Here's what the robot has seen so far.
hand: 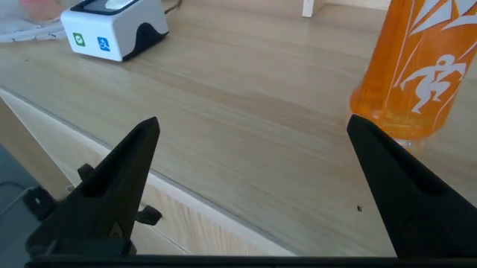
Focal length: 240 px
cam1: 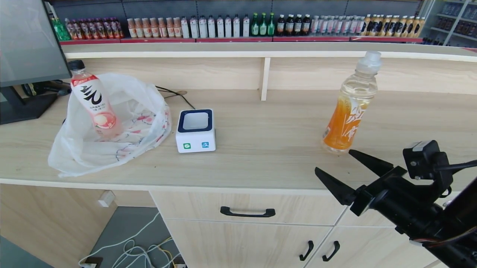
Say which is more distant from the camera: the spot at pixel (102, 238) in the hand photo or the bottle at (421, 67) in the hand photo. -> the bottle at (421, 67) in the hand photo
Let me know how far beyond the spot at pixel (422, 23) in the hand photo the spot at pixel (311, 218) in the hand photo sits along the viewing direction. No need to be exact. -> 0.03 m
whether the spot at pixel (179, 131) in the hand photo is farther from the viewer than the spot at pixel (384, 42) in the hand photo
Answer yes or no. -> yes
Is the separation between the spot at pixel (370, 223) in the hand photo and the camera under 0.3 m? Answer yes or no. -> yes
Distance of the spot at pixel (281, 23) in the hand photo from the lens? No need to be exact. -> 0.43 m
